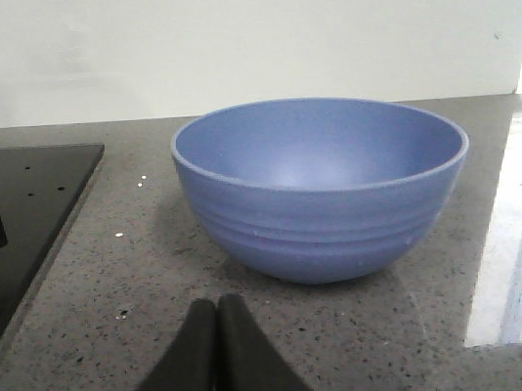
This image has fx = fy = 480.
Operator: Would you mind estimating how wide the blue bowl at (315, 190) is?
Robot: around 4.8 in
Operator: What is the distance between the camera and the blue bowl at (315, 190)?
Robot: around 7.4 in
